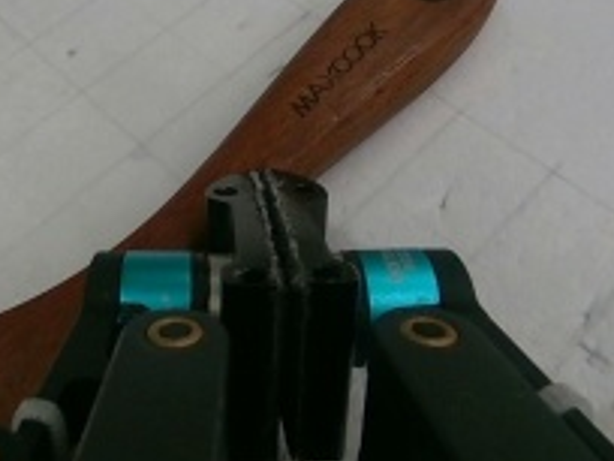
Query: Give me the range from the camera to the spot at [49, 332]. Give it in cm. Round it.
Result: 9 cm
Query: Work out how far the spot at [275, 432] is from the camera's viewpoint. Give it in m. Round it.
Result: 0.08 m
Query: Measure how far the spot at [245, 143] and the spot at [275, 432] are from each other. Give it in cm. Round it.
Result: 4 cm
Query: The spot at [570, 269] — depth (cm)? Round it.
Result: 12 cm
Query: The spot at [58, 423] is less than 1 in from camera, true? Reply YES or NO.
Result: NO
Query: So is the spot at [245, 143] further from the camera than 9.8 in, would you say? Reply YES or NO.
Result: NO
